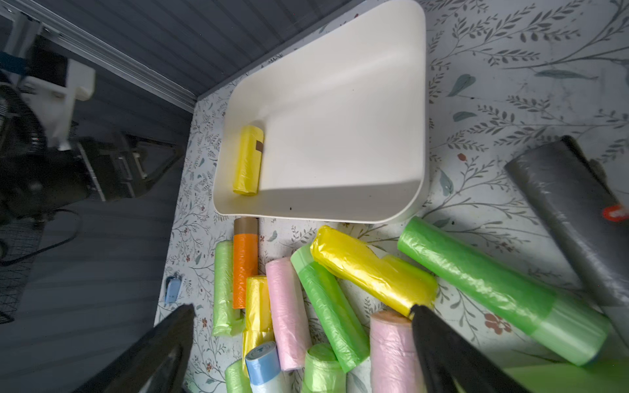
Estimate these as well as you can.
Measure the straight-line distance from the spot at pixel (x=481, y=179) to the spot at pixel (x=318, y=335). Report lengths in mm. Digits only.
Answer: 280
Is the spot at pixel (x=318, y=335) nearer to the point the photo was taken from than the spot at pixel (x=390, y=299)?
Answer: no
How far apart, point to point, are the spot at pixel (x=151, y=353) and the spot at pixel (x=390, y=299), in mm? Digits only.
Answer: 225
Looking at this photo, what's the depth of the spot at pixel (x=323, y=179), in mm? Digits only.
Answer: 364
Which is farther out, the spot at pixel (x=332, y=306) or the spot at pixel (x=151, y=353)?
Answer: spot at pixel (x=332, y=306)
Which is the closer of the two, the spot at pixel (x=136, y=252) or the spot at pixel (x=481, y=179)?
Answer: spot at pixel (x=481, y=179)
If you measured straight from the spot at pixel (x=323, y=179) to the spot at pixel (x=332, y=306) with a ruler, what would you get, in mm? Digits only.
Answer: 177
